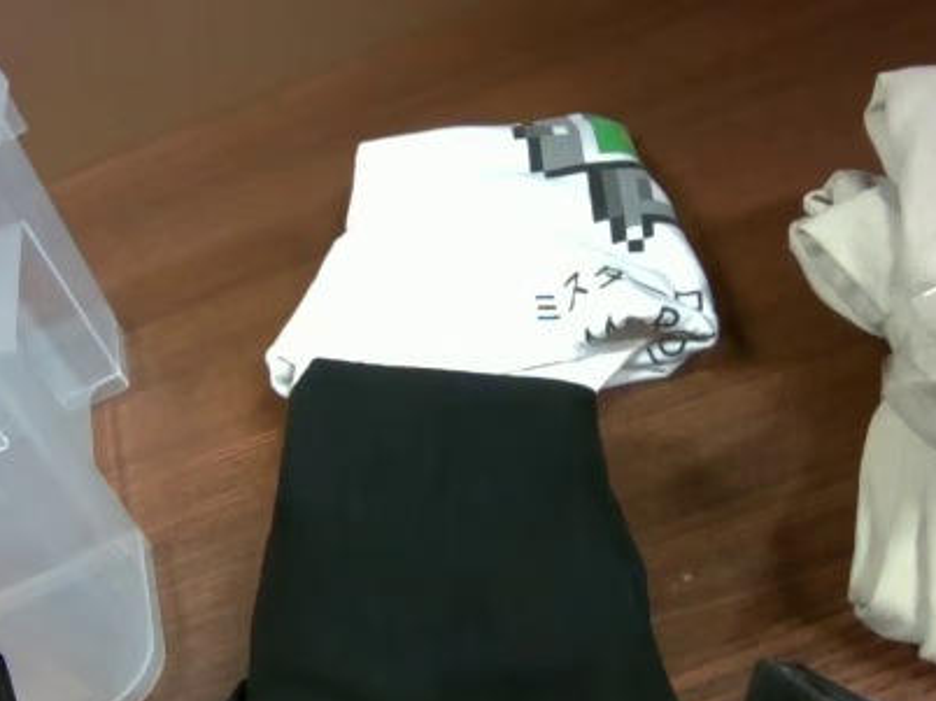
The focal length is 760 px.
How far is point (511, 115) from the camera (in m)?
0.45
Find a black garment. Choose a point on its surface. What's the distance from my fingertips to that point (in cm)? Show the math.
Where the fingertips would meet: at (396, 693), depth ≈ 9.5 cm
Black garment: at (455, 632), depth ≈ 17.1 cm
Forward = object depth − fingertip depth = 17.1 − 9.5 = 7.6 cm
Right of the fingertips ≈ 1.3 cm
Down from the fingertips ≈ 1.4 cm
Distance = √(forward² + right² + down²) = √(7.6² + 1.3² + 1.4²) = 7.8 cm
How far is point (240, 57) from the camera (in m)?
0.55
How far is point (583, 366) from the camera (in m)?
0.28
